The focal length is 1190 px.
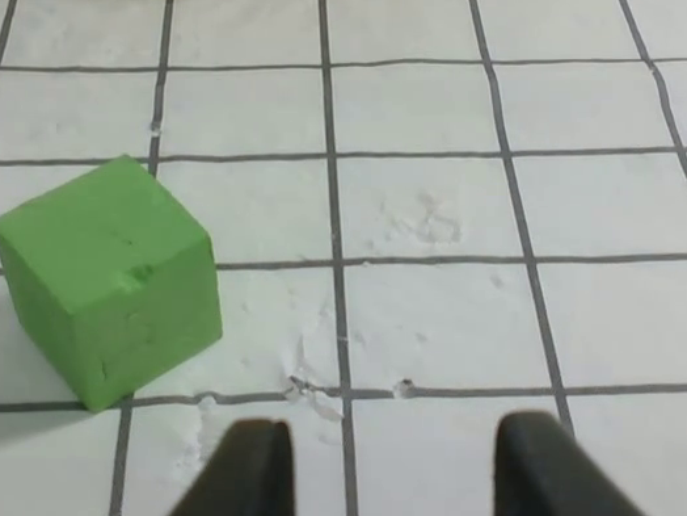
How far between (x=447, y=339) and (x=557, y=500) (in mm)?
180

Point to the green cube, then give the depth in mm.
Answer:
(109, 281), 242 mm

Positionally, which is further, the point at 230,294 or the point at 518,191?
the point at 518,191

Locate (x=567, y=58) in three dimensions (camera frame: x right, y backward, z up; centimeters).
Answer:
(6.6, -35.0, 5.9)

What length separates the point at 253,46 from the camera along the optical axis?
1.155 feet

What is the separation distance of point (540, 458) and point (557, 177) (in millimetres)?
217

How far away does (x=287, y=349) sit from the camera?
0.274 m

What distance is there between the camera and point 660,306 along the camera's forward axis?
0.936 feet

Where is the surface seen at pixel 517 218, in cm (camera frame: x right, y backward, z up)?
(4.5, -30.4, 1.0)

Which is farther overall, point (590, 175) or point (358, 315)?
point (590, 175)

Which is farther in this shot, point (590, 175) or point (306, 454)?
point (590, 175)

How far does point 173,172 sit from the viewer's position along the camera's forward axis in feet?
1.030

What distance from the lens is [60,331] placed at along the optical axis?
24.7 centimetres

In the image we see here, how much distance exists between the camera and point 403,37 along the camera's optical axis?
1.169 feet

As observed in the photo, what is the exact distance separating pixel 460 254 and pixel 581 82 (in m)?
0.080

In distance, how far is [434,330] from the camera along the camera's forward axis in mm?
279

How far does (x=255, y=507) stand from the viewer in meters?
0.096

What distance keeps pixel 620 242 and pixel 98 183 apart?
13.0cm
